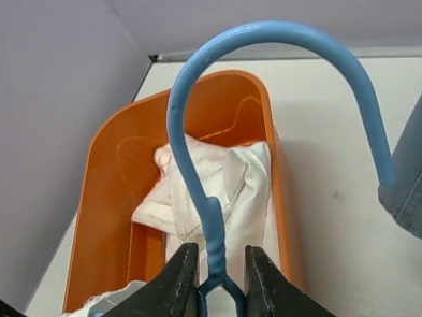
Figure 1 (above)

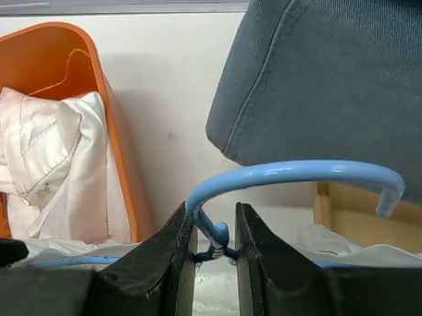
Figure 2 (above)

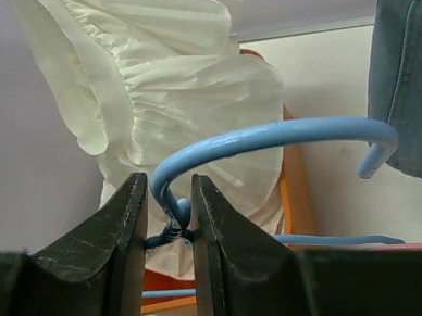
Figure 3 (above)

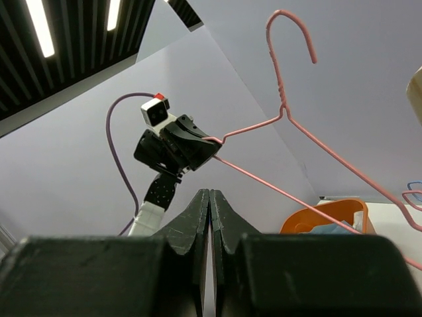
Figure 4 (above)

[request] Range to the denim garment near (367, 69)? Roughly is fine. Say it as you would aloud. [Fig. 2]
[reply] Twenty-four centimetres.
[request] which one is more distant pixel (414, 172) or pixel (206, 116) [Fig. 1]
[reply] Pixel (206, 116).
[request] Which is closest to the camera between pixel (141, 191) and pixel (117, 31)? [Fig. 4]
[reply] Pixel (141, 191).
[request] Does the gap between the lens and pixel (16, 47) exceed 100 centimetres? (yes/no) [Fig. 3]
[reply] No.
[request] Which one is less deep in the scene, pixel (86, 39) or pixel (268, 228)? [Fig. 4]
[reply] Pixel (268, 228).
